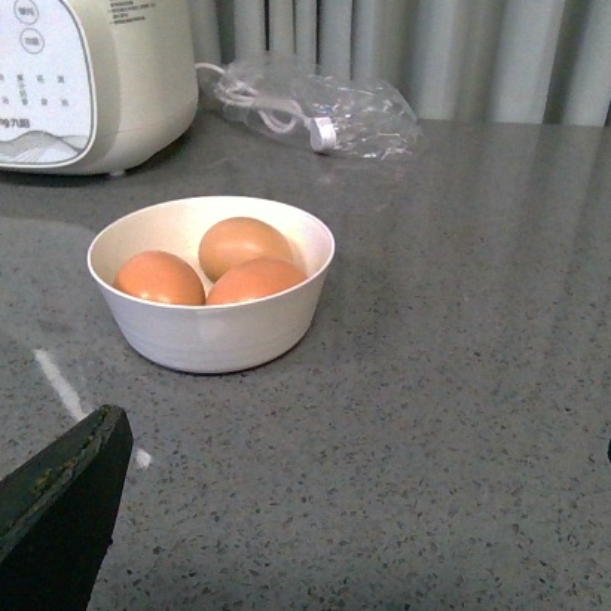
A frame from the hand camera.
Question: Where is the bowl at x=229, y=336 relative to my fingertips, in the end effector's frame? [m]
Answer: In the end effector's own frame, reaching the bowl at x=229, y=336 takes a move of 0.044 meters to the left, 0.075 meters down and 0.135 meters forward.

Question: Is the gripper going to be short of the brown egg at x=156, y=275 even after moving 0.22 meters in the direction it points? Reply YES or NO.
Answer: NO

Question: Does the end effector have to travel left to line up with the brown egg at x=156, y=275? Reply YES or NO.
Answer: YES

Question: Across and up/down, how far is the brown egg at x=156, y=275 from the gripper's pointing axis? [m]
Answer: You'd move 0.080 meters to the left and 0.061 meters down.

